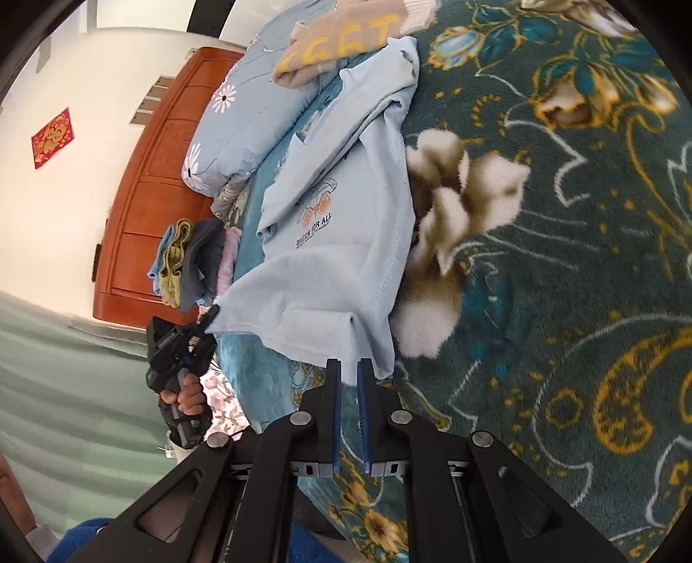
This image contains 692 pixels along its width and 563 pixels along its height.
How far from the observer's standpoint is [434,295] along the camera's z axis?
0.480 feet

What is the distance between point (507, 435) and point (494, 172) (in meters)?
0.136

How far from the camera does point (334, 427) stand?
0.260 ft

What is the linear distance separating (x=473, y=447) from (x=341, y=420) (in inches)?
6.11

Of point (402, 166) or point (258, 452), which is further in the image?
point (402, 166)

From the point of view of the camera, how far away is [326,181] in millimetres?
288

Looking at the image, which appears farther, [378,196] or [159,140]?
[159,140]

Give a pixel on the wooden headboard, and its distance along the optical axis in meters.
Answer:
(143, 195), 0.924 meters

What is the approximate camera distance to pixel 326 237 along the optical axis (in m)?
0.266

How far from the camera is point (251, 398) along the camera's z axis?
41.6 cm

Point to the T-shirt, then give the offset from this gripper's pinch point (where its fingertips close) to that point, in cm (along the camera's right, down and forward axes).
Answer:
[346,216], offset (0.0, -11.2, 10.9)

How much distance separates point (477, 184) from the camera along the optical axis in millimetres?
129

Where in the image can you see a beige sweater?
(341, 43)

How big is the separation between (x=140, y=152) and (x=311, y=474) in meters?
1.542

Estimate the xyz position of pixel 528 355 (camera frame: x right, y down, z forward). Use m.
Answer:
(0.080, 0.025, 0.095)

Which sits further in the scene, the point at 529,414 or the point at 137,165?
the point at 137,165

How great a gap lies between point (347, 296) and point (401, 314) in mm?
47

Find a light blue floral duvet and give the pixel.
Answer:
(242, 121)

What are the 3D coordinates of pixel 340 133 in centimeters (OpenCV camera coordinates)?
(-0.6, -17.8, 24.8)

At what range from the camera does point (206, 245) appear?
2.003ft

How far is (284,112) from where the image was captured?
48.4 centimetres
